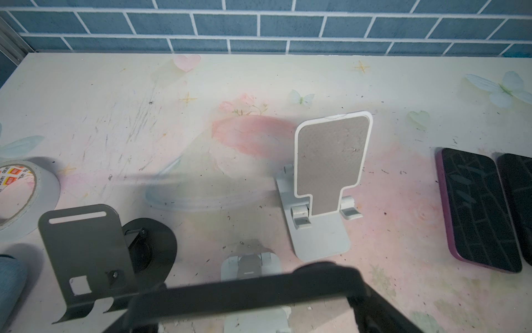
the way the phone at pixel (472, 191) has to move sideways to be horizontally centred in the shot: left.
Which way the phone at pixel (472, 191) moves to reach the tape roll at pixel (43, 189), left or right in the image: left.
